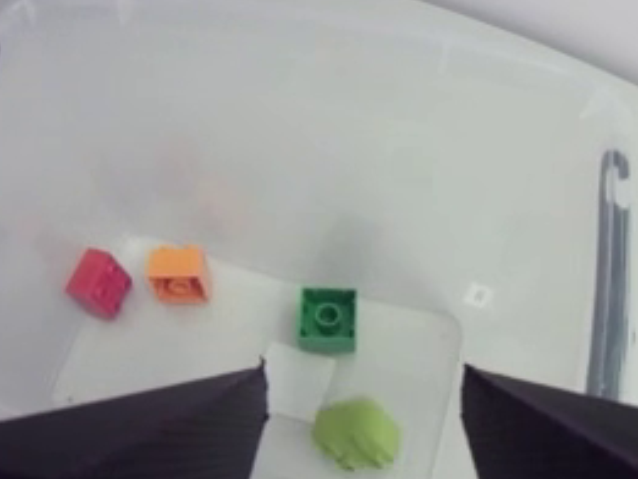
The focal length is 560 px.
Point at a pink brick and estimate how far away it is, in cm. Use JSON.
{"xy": [96, 282], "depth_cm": 29.4}
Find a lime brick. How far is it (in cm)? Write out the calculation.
Location: (355, 431)
Edges: (311, 433), (402, 433)
Span in pixels = 402 - 311 = 91 px
Physical span ≈ 4.6 cm
Depth = focal length * physical span / span in pixels = 560 * 4.6 / 91 = 28.3 cm
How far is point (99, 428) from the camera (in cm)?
6.6
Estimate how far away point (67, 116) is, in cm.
26.1
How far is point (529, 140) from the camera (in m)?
0.211
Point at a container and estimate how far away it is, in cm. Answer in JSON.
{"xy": [343, 45], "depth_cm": 20.5}
